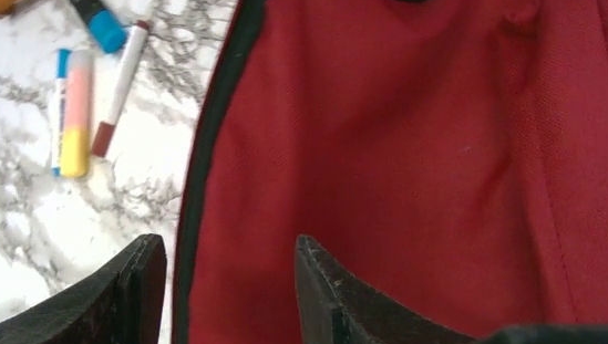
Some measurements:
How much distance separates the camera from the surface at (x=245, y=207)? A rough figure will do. Depth: 8 in.
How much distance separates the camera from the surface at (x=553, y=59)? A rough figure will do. Depth: 8 in.
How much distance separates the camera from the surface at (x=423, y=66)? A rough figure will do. Depth: 9 in.
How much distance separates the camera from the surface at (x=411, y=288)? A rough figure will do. Depth: 9 in.
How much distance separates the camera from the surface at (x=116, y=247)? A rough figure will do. Depth: 15 in.
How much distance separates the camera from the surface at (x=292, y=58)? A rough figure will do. Depth: 8 in.
